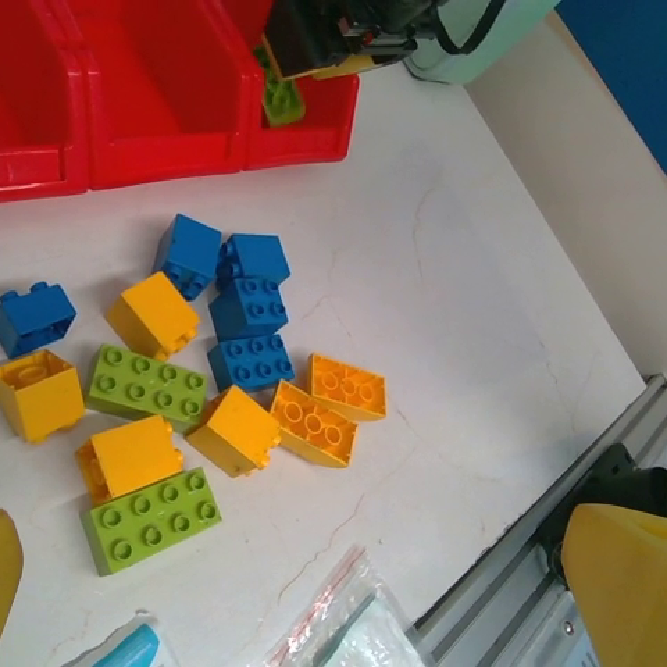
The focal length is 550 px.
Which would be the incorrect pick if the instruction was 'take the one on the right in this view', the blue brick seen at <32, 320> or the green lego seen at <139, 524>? the blue brick
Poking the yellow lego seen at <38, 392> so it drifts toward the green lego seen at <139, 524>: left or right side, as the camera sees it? left
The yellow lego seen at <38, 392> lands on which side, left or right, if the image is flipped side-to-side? right
